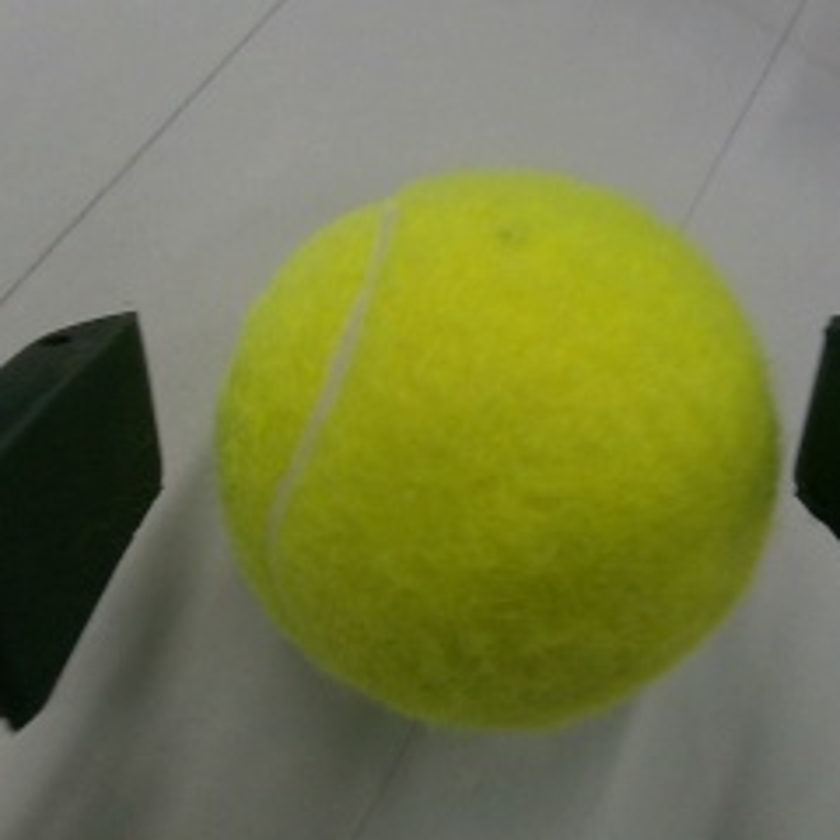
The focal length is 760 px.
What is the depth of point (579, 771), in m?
0.121
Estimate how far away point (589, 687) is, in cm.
7.4
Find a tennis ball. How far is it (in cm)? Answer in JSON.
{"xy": [495, 425], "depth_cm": 6.7}
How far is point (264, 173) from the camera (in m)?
0.140
